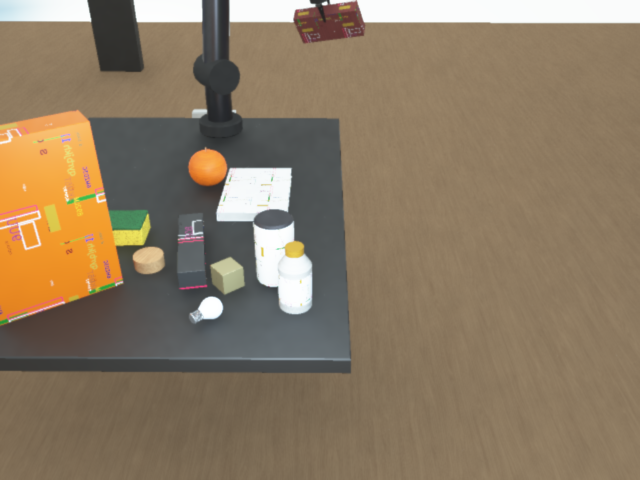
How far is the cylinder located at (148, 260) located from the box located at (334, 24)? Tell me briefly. They're about 922 millimetres apart.
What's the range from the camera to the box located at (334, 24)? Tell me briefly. Its depth is about 1670 millimetres.
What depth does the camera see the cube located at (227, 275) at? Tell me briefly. Roughly 1019 millimetres.
